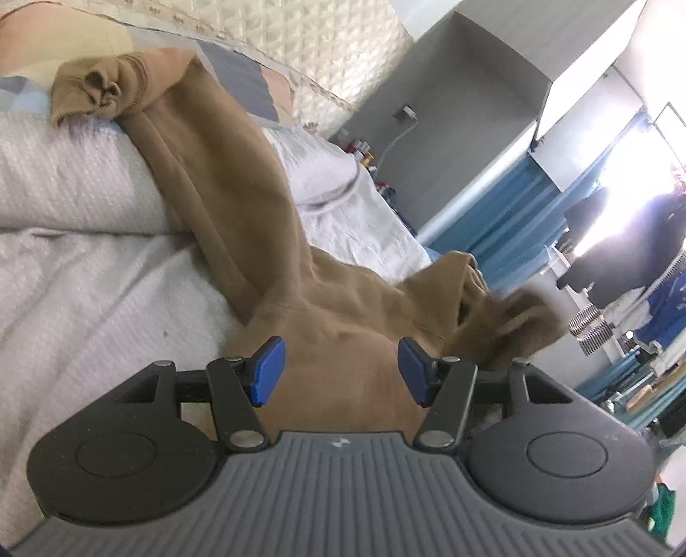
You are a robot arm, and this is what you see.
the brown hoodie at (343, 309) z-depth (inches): 15
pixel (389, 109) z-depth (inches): 53
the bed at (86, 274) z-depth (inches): 8
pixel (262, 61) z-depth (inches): 26
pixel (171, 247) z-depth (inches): 12
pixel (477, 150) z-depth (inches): 54
